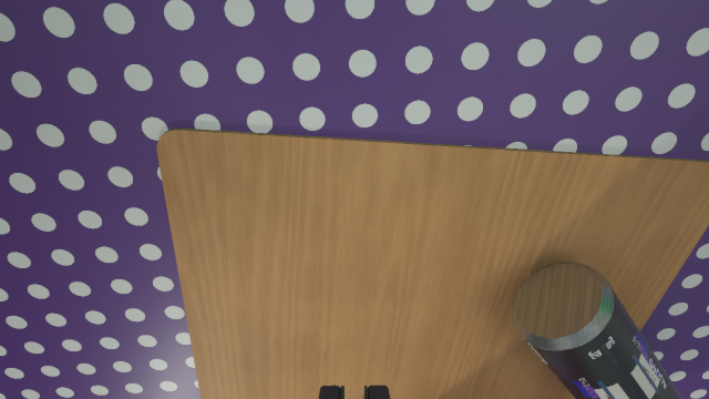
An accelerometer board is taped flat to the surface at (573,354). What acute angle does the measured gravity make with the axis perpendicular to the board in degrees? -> 13
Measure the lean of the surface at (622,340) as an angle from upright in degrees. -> 51
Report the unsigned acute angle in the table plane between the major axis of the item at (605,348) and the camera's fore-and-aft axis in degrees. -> 35
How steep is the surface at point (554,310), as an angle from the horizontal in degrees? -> 90
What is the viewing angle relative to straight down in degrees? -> 34
